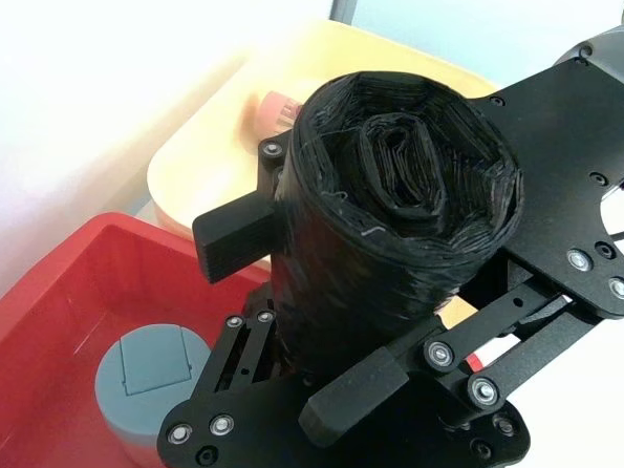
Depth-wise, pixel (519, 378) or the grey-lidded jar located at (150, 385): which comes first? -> That would be pixel (519, 378).
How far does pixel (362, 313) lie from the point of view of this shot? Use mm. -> Estimated at 75 mm.
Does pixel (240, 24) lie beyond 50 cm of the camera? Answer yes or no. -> No.
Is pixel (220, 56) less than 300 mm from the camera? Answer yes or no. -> No.
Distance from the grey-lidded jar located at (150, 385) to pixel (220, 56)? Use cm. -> roughly 32.0 cm
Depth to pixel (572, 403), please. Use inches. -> Its depth is about 12.2 in.
